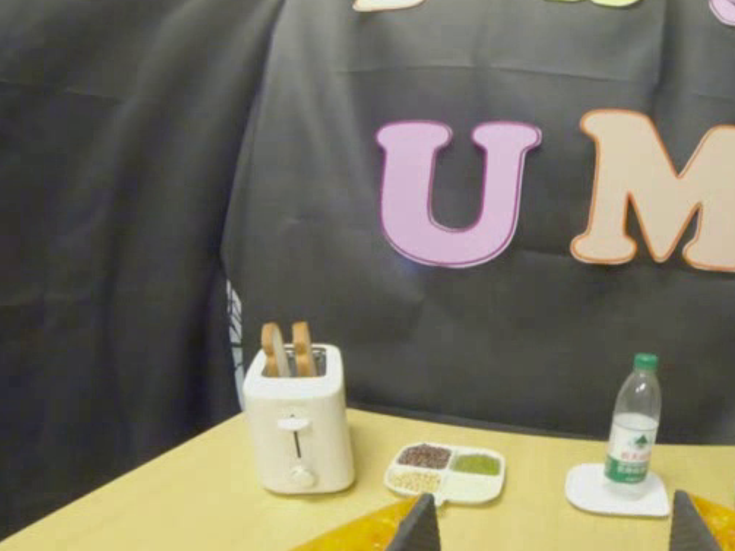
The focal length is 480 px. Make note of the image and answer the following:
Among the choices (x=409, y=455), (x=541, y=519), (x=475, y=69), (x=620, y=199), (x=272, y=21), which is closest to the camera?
(x=541, y=519)

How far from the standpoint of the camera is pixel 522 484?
1.909 feet

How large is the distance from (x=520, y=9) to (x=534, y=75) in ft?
0.60

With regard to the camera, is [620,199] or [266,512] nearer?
[266,512]

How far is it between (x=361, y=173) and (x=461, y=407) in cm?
54.2

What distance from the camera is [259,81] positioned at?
103.2cm

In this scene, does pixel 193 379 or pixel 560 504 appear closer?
pixel 560 504

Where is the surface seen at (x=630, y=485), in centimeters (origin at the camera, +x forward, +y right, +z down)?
(50.0, 32.2, 32.2)

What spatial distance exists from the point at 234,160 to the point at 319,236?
0.31 m

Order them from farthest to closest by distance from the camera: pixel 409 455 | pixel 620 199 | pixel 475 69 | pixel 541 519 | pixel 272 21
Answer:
pixel 272 21, pixel 475 69, pixel 620 199, pixel 409 455, pixel 541 519

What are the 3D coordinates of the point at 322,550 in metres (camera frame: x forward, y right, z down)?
(0.104, -0.019, 0.076)

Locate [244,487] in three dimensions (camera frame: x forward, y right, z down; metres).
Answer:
(0.594, -0.198, 0.314)

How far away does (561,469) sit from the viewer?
614 mm

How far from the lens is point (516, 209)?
801 mm

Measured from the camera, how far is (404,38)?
879mm

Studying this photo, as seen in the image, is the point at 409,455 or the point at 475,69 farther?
the point at 475,69

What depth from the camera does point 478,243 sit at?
0.83 meters

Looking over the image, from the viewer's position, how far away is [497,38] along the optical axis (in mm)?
804

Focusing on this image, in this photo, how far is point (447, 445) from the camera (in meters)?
0.69

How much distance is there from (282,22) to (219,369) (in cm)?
90.9

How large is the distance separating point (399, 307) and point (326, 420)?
1.285 ft

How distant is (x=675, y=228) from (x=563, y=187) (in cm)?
21.5

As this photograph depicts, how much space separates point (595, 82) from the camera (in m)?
0.73
